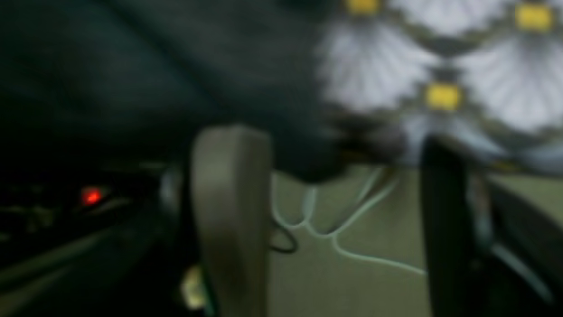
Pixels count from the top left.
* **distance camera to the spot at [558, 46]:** 11.0 cm
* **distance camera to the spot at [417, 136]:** 11.8 cm
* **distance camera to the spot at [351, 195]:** 85.9 cm
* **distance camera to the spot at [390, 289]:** 86.1 cm
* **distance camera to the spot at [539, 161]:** 11.5 cm
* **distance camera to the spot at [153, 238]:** 8.5 cm
